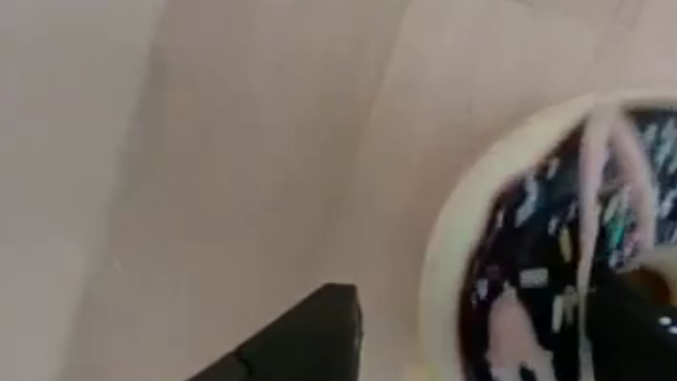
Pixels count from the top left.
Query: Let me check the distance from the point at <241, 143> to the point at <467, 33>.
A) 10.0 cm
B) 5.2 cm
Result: B) 5.2 cm
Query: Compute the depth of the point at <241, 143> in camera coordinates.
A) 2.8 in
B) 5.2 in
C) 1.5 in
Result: B) 5.2 in
